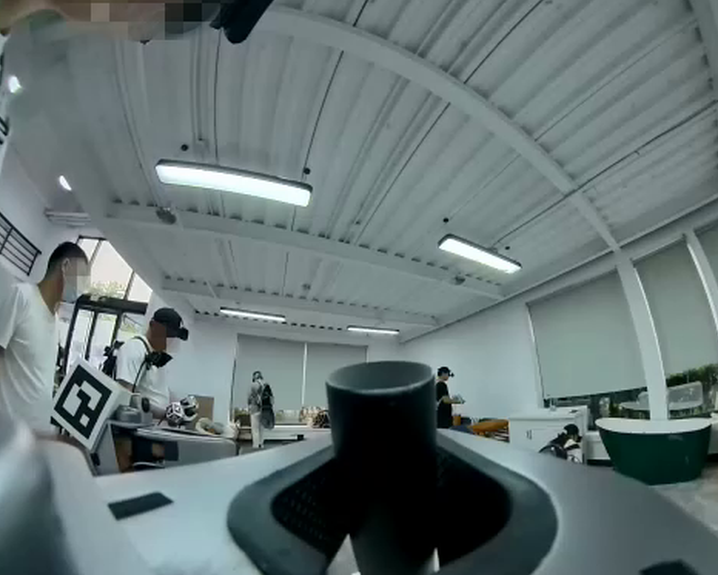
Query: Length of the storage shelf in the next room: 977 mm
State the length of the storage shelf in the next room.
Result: The storage shelf in the next room is 977 mm long.
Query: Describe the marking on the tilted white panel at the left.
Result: A black-and-white square fiducial-style pattern
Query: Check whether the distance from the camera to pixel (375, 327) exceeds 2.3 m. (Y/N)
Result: Y
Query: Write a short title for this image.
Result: People at work in a white workshop
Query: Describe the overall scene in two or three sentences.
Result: A wide-angle view looks across a bright, white-walled workshop with a corrugated ceiling and long light fixtures. Several people stand around the room, two of them close by on the left, and a dark cylindrical part rises from a grey device in the foreground. A dark green tub and windows with shades are on the right.
